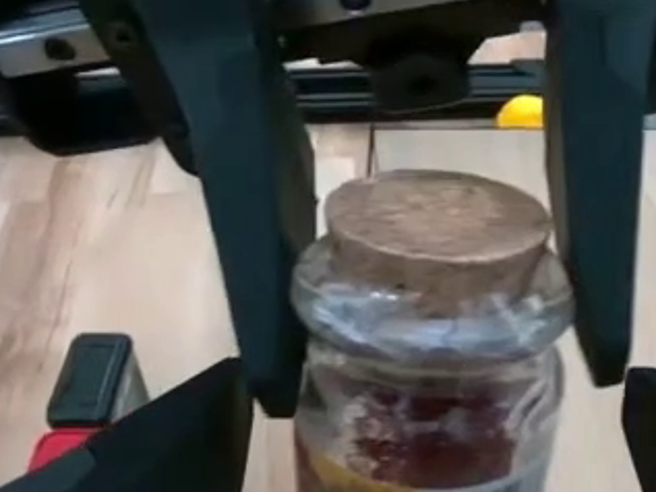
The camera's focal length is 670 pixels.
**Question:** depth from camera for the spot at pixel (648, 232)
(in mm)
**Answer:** The spot at pixel (648, 232) sits about 338 millimetres away.

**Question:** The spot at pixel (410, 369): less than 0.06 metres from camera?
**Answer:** no

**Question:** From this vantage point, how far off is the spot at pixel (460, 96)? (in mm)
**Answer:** Roughly 154 millimetres.

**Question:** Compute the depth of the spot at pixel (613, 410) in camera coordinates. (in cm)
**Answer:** The spot at pixel (613, 410) sits about 26.0 centimetres away.

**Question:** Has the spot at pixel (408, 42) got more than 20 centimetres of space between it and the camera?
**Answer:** no

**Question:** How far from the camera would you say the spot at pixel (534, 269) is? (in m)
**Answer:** The camera is 0.082 metres from the spot at pixel (534, 269).

